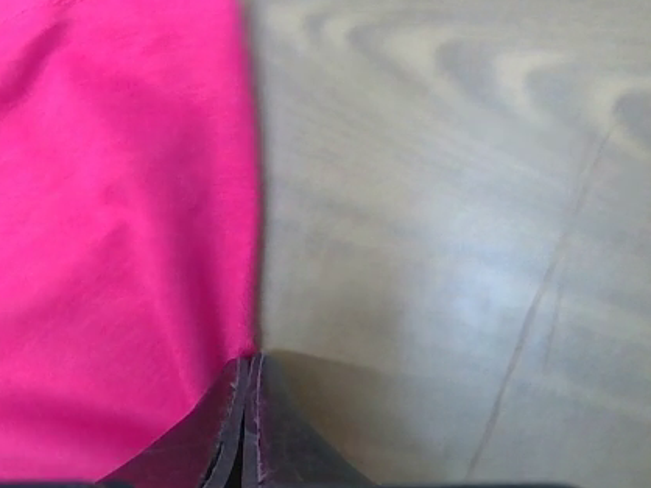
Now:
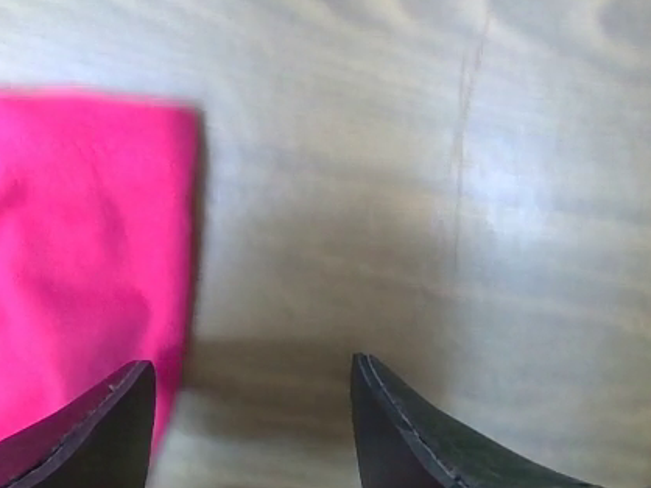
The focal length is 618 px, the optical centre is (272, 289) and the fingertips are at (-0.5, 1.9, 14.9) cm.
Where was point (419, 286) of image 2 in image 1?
[506, 367]
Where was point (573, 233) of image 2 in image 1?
out of view
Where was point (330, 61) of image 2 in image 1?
[452, 139]
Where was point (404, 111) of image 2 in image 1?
[520, 199]
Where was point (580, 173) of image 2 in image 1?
out of view
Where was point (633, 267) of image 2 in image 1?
out of view
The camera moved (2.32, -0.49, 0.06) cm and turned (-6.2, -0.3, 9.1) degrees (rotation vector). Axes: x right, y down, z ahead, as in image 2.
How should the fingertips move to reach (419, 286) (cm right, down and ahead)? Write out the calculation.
Same point in image 1: (506, 367)
Lens distortion: small
Without the rotation = (506, 367) rotated by (6.2, 0.3, -9.1) degrees = (513, 262)
Parallax in x = 513 - 419 = 94 px
Pixels from centre = 513 - 272 = 241 px
Depth = (focal length × move right - pixels from centre × move ahead) / parallax = (618 × 2.32 - 241 × 0.06) / 94 = (1433.76 - 14.46) / 94 = 1419.3 / 94 = 15.1 cm
Right of the camera = (x - centre x) × depth / focal length = (419 - 272) × 15.1 / 618 = 3.6 cm
Down from the camera = (y - centre y) × depth / focal length = (286 - 289) × 15.1 / 618 = -0.1 cm
From the fingertips = (right, down, depth) - fingertips = (3.6, -0.1, 15.1) - (-0.5, 1.9, 14.9) = (4.1, -2.0, 0.2) cm
Between the fingers? no
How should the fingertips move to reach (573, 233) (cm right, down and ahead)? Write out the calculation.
Same point in image 1: out of view, so can't triangulate
Estimated depth ≈ 13.8 cm
Right of the camera = (x - centre x) × depth / focal length = (573 - 272) × 13.8 / 618 = 6.7 cm
Down from the camera = (y - centre y) × depth / focal length = (233 - 289) × 13.8 / 618 = -1.3 cm
From the fingertips = (right, down, depth) - fingertips = (6.7, -1.3, 13.8) - (-0.5, 1.9, 14.9) = (7.2, -3.2, -1.1) cm
Between the fingers? no
